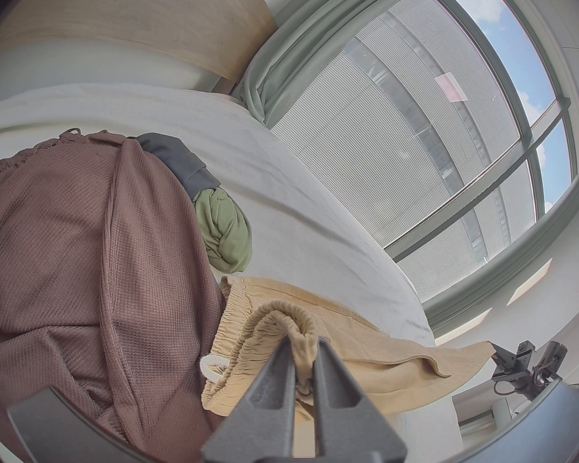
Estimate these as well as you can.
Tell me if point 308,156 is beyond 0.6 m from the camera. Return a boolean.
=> true
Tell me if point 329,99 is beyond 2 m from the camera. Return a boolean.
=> false
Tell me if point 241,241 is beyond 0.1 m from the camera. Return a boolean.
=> true
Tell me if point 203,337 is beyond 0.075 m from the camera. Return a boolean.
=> true
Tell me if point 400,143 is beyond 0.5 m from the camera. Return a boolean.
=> true
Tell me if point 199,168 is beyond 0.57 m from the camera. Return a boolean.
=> false
